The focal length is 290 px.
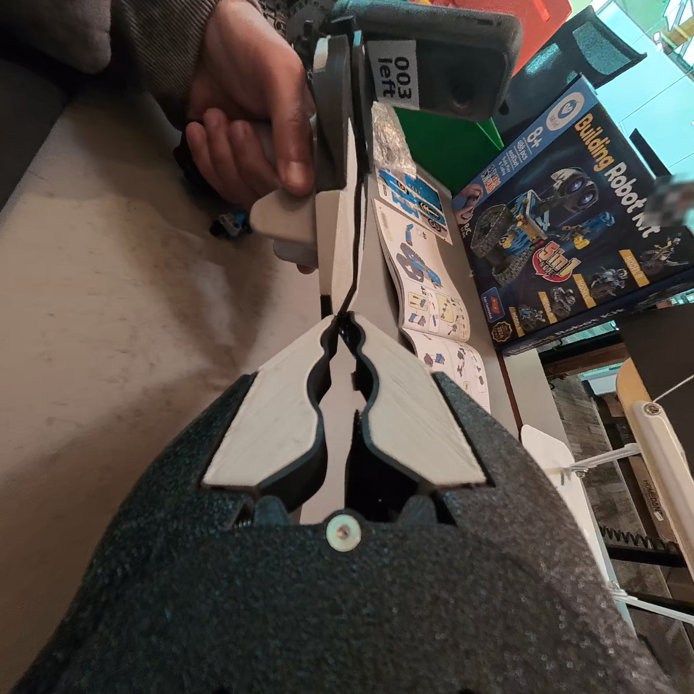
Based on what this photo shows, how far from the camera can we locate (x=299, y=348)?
0.352 feet

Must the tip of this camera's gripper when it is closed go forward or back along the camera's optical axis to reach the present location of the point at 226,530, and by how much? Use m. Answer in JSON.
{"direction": "back", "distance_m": 0.097}

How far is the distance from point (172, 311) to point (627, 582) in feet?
10.411

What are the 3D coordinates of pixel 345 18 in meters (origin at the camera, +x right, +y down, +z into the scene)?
(-0.001, -0.165, 0.146)

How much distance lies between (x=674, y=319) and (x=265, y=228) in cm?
44.0

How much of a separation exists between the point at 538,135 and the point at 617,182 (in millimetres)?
157

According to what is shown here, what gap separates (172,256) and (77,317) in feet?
0.210

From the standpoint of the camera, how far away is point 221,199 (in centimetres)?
22.7

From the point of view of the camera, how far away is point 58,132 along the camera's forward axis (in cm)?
17.1

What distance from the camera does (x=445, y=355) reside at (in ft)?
1.048

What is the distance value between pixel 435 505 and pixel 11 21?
269 mm

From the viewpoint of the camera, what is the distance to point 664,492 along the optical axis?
26.3 centimetres

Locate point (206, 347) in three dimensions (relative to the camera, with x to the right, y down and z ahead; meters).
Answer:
(-0.086, 0.001, 0.179)

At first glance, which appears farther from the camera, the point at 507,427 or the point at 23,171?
the point at 507,427

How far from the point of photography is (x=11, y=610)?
0.338 ft

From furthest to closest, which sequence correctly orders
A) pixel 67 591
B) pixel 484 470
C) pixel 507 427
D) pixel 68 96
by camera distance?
1. pixel 507 427
2. pixel 68 96
3. pixel 67 591
4. pixel 484 470

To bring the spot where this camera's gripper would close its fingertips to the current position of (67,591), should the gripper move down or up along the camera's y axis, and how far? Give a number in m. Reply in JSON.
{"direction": "down", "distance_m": 0.110}

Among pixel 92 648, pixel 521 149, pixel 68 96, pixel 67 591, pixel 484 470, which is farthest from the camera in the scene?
pixel 521 149

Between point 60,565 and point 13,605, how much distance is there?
1.4 cm

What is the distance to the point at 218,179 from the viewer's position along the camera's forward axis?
0.623 ft

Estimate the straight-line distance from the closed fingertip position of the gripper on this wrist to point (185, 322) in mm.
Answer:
100

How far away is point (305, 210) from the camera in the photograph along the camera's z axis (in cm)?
15.6

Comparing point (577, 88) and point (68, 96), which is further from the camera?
point (577, 88)

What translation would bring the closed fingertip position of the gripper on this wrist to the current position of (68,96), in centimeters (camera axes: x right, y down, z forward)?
(-16.9, -13.7, 2.5)

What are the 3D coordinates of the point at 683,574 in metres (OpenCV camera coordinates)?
(2.742, 1.855, 2.374)

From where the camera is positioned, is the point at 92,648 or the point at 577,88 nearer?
the point at 92,648

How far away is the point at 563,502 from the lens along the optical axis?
60 mm
